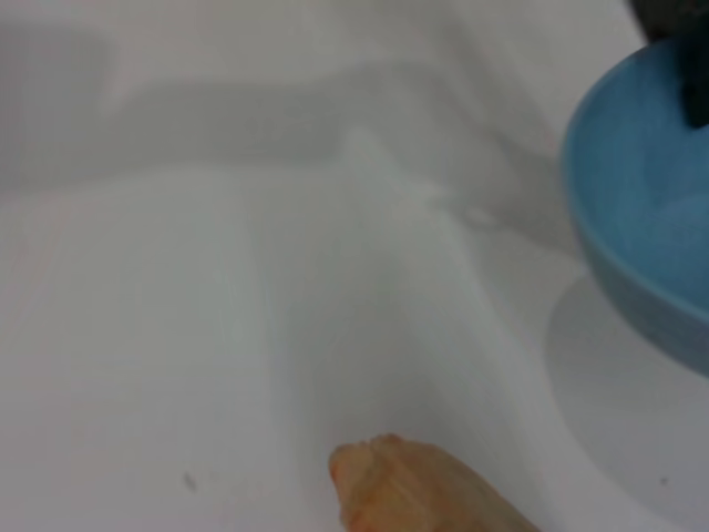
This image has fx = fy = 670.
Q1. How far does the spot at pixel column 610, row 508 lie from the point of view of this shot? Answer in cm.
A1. 28.0 centimeters

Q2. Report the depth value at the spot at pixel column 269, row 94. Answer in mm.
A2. 380 millimeters

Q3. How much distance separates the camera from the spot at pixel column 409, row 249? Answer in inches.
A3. 13.2 inches

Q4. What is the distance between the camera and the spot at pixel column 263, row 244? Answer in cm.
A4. 31.9 centimeters

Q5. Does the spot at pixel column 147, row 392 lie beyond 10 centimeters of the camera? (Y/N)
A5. Y

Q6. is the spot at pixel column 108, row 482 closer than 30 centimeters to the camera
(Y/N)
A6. Y

